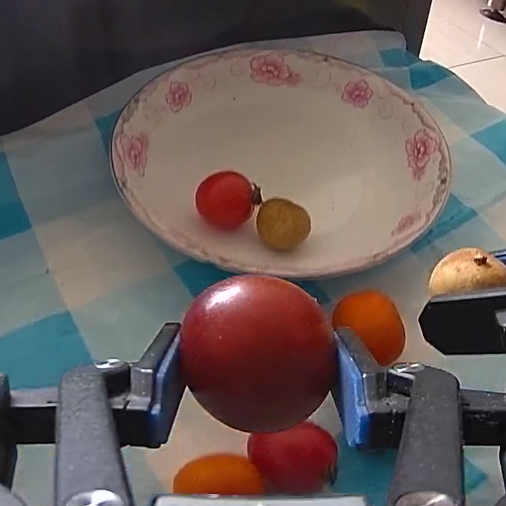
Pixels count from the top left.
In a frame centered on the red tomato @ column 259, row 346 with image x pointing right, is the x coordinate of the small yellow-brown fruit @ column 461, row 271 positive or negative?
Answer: positive
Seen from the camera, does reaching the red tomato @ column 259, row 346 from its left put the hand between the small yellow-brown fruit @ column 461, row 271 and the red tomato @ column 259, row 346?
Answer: no
